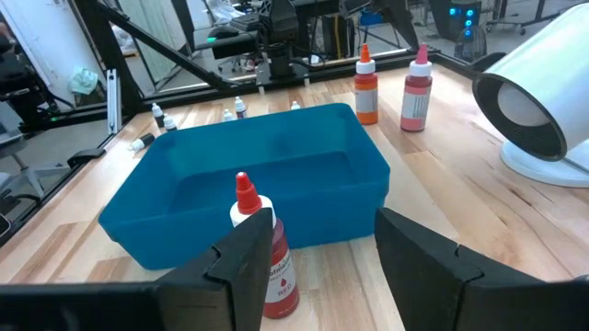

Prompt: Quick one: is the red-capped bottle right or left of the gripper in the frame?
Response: right

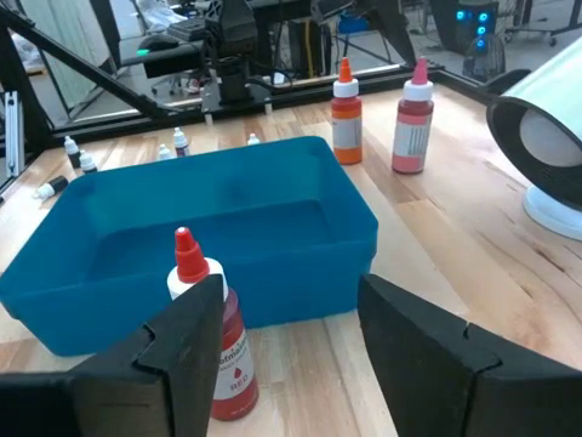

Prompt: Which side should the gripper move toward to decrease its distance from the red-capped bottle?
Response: right

